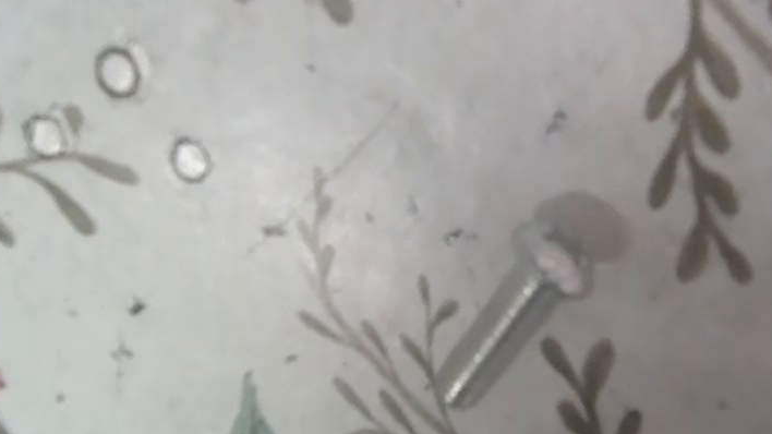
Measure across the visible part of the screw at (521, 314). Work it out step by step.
Physical span ≈ 2.4 cm
Edges: (471, 405), (566, 235)
Span in the image = sqrt((566 - 471)^2 + (405 - 235)^2) = 195 px
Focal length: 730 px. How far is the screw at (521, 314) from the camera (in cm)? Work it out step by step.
Distance = focal length * physical span / span in the image = 730 * 2.4 / 195 = 9.0 cm
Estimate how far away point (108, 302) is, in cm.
9.3
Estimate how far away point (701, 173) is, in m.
0.079
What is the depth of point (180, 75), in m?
0.083
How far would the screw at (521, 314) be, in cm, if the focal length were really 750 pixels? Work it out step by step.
Distance = focal length * physical span / span in the image = 750 * 2.4 / 195 = 9.2 cm
